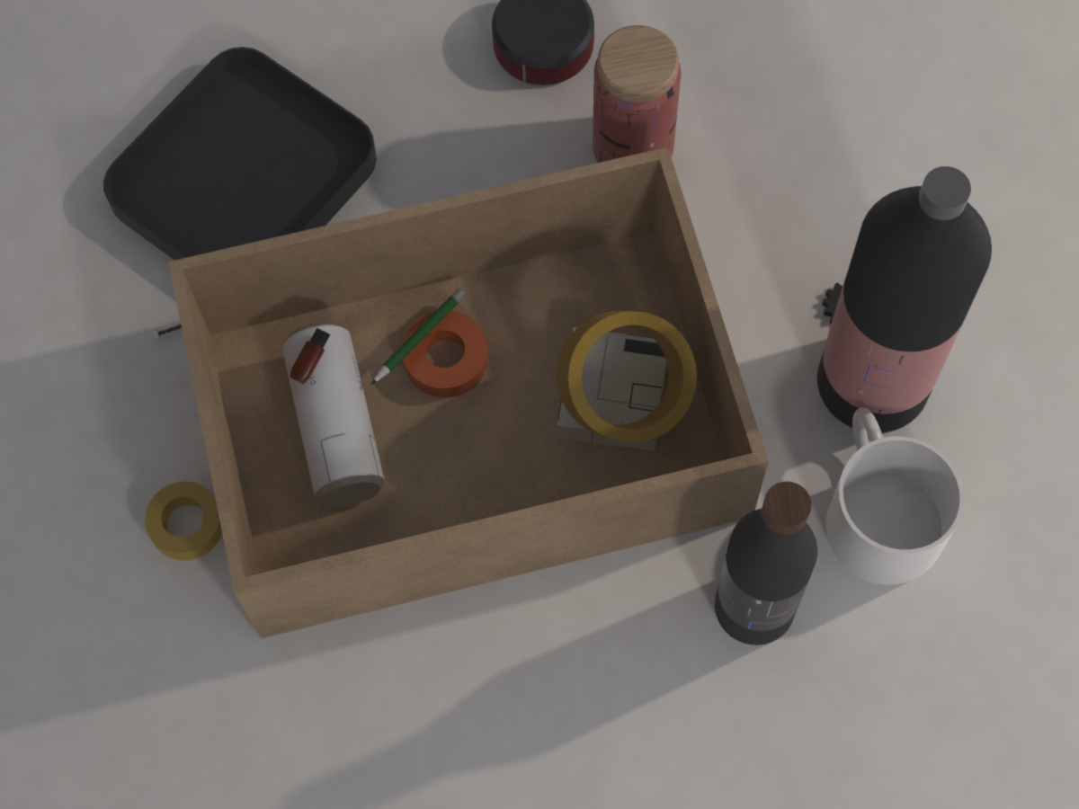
Looking at this photo, what's the depth of the roll of tape at <173, 502>, in m?
Answer: 1.42 metres
Exceeds 0.2 metres in width: the mug at <892, 505>? (yes/no)
Answer: No
